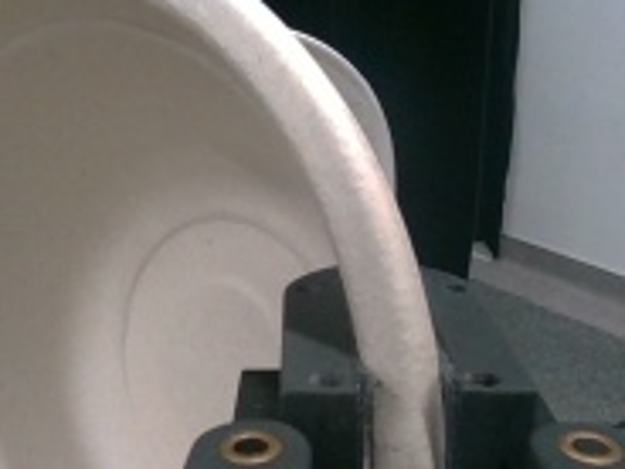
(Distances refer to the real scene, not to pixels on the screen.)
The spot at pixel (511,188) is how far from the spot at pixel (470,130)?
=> 25.6 in
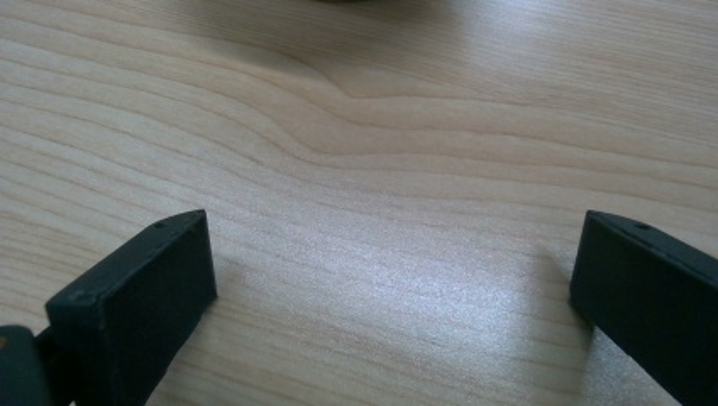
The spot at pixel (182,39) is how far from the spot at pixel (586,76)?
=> 5.9 in
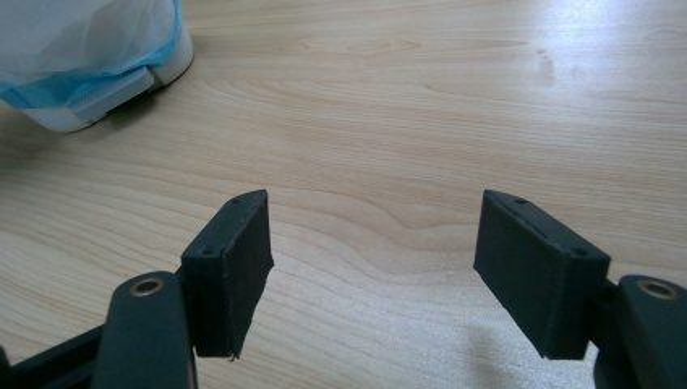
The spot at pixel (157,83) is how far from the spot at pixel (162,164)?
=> 4.5 in
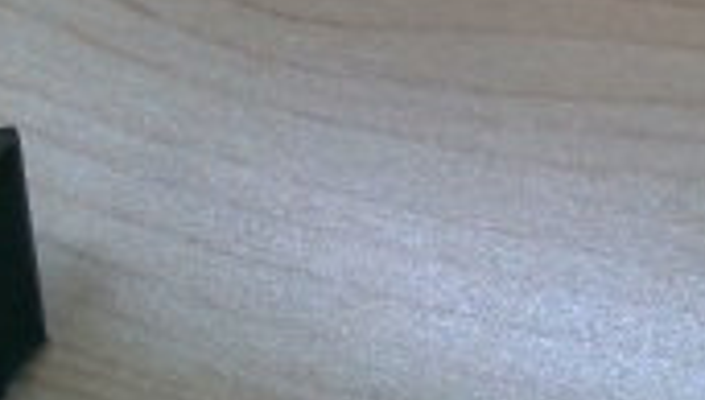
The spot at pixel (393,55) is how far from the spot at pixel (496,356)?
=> 1.5 in
